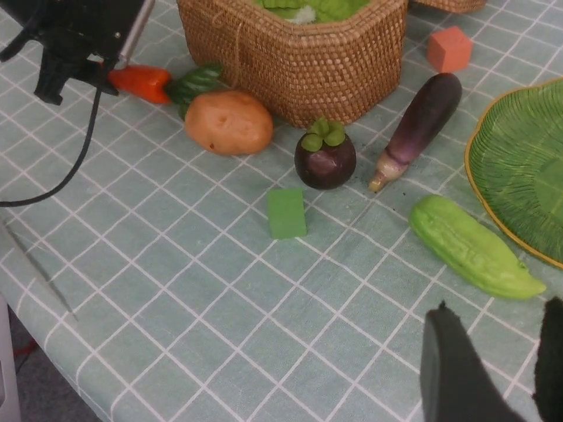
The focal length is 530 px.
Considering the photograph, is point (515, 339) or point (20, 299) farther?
point (20, 299)

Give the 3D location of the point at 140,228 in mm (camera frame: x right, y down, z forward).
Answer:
(-144, 18, 547)

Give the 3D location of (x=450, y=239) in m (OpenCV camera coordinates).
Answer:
(0.145, 0.024, 0.454)

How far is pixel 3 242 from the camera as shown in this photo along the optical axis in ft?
1.811

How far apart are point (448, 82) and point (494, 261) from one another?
22.9 centimetres

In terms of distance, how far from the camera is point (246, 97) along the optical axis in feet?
1.873

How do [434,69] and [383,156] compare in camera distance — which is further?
[434,69]

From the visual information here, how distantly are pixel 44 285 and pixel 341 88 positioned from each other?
13.99 inches

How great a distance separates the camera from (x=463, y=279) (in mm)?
474

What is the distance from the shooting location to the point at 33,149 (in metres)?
0.634

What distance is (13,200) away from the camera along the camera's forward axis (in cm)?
58.8

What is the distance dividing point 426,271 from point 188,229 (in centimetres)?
23.6

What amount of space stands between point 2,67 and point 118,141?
9.89 inches

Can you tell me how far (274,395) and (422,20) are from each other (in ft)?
1.736

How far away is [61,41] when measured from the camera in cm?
50.9

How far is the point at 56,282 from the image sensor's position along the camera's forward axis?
0.519m

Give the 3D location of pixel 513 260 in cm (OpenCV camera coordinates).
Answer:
(19.0, 4.1, 43.3)

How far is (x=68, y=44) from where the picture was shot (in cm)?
51.4

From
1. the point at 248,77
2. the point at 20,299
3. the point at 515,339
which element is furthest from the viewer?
the point at 248,77

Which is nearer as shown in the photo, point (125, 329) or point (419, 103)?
point (125, 329)

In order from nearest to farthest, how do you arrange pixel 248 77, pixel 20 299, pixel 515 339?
pixel 515 339, pixel 20 299, pixel 248 77

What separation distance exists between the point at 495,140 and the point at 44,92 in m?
0.463

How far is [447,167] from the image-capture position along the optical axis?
1.812 feet
